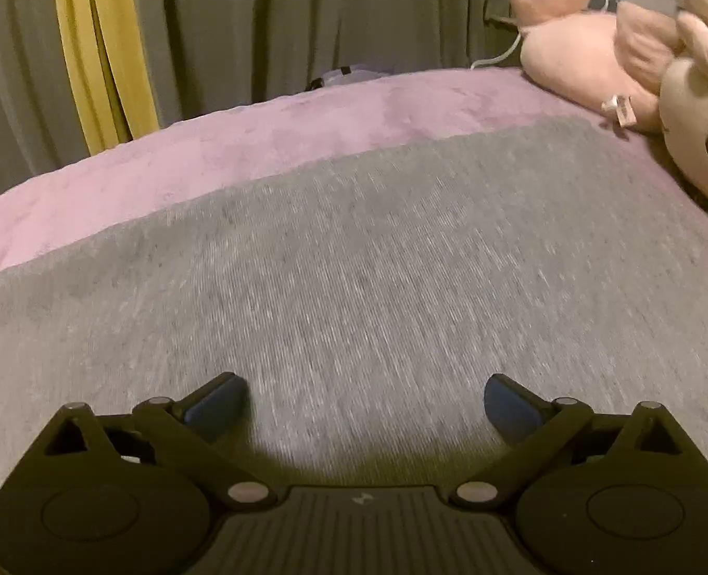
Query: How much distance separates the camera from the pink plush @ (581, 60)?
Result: It's about 309 mm away.
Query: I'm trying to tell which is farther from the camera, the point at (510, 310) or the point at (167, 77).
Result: The point at (167, 77) is the more distant one.
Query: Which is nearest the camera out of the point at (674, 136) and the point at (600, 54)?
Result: the point at (674, 136)
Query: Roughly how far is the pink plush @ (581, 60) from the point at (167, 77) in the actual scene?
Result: Close to 958 mm.
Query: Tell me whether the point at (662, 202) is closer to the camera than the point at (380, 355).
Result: No.
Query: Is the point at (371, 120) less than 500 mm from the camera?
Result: Yes.
